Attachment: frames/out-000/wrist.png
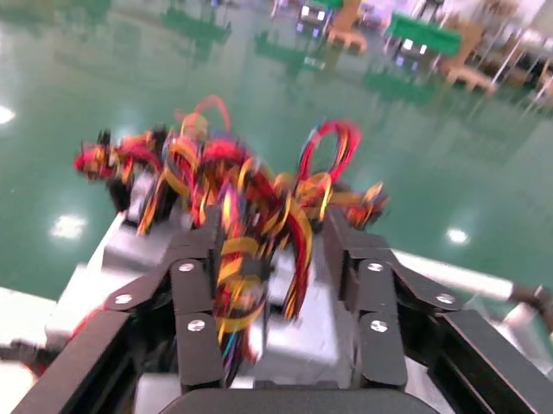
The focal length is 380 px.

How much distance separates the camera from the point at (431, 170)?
296cm
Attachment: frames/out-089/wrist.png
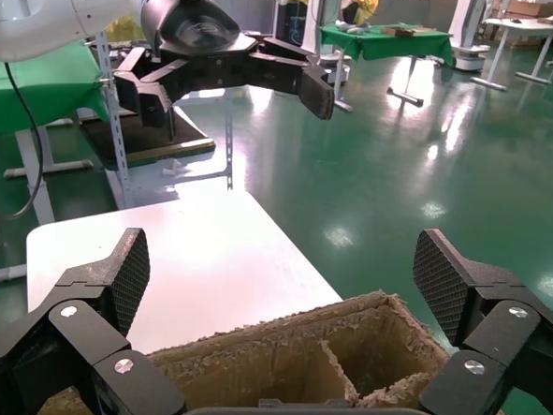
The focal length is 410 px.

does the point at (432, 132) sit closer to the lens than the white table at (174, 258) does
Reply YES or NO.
NO
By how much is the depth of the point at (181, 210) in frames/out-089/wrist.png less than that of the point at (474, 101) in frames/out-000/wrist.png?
339cm
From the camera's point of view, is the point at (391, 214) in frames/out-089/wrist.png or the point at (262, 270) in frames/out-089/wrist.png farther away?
the point at (391, 214) in frames/out-089/wrist.png
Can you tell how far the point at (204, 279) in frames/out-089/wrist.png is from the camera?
89cm
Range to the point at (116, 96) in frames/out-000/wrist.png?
261cm
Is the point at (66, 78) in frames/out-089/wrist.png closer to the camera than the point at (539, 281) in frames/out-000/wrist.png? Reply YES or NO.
YES
